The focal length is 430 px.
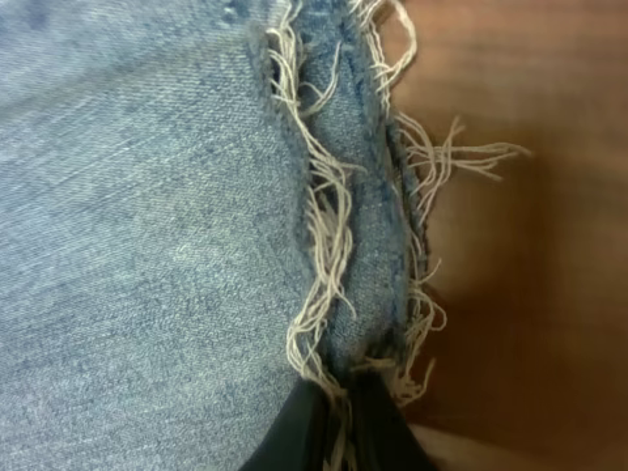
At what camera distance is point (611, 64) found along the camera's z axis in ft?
0.24

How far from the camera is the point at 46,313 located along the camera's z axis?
0.12 metres

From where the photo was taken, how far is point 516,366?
0.09 meters

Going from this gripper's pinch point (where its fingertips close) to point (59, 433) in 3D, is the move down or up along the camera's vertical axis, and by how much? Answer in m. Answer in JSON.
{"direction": "down", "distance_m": 0.022}

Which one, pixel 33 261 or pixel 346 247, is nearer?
pixel 346 247

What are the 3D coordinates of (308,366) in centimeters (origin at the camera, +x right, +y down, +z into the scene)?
(-0.1, 3.0, 9.8)

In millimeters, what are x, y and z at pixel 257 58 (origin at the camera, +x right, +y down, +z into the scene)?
(-13, -40, 96)

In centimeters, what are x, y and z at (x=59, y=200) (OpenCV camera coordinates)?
(-6.8, -0.9, 11.7)

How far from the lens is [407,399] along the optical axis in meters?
0.10

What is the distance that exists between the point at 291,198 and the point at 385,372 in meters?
0.04

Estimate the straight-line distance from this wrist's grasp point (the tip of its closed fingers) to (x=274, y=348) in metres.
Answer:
0.02

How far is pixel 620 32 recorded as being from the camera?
7.3 centimetres

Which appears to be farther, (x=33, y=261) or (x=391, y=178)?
(x=33, y=261)

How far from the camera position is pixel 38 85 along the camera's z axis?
0.375ft

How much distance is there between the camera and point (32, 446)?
0.13 metres

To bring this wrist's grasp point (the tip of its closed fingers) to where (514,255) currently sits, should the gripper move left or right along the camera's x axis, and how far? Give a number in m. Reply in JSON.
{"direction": "right", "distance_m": 0.035}

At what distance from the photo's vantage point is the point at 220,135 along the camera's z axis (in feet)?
0.33

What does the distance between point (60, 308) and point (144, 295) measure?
28 millimetres

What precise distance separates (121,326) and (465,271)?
8.9cm

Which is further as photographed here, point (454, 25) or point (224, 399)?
point (224, 399)

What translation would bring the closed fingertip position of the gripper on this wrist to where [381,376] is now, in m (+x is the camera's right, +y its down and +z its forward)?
(0.010, -0.003, 0.000)

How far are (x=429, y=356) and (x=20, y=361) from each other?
11.6 cm

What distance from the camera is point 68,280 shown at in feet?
0.39

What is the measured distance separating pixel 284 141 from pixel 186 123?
1.01 inches
